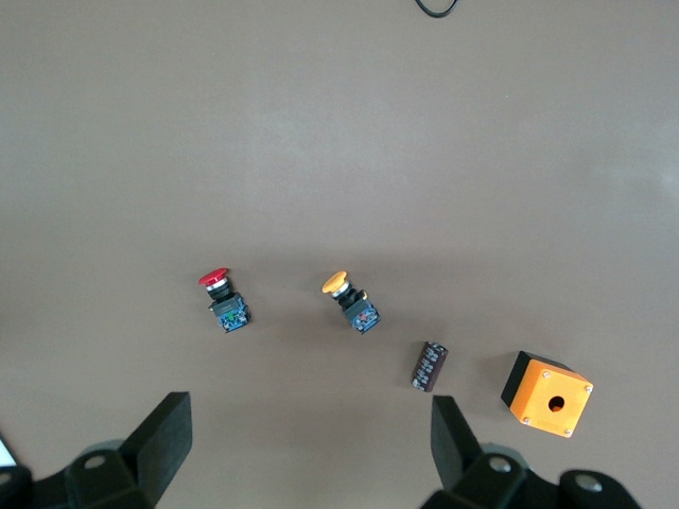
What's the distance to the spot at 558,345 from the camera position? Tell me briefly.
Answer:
That's 22.3 in.
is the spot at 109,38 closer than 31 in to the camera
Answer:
Yes
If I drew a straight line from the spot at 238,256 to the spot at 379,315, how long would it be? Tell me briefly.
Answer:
roughly 8.0 in
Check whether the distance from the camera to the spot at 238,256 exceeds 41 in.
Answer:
No
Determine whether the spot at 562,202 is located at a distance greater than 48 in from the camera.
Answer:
No
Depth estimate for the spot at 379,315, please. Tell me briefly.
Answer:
Roughly 21.9 in from the viewpoint.
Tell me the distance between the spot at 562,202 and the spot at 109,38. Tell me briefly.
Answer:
approx 23.9 in
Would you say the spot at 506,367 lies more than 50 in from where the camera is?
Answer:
No
